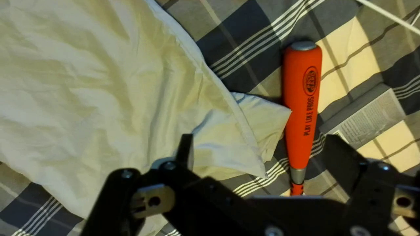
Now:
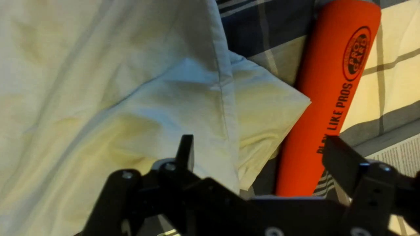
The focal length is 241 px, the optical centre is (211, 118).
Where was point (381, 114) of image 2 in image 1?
[347, 91]
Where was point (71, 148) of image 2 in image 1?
hidden
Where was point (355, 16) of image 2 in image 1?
[303, 61]
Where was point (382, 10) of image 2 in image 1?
[326, 37]
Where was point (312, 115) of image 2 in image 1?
[295, 117]
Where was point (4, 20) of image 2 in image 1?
[116, 122]
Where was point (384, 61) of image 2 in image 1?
[339, 63]
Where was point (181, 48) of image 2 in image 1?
[208, 105]
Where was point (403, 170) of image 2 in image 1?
[370, 121]
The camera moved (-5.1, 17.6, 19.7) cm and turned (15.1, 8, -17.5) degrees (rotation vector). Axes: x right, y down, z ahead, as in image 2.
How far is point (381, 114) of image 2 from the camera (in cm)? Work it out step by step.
In image 1: (347, 91)
Lens distortion: small
Corrected for the turn = (347, 91) rotated by (-15.1, -8, 17.5) degrees = (301, 190)
Shift in x = 301 − 381 = -80 px
Pixels from centre = 301 − 211 = 90 px
Depth = (focal length × move right − pixels from centre × move ahead) / shift = (241 × (-5.1) − 90 × 19.7) / (-80) = (-1229.1 − 1773) / (-80) = -3002.1 / (-80) = 37.5 cm
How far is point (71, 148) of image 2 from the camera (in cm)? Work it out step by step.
In image 1: hidden, so can't triangulate
Depth by eye ≈ 29.7 cm
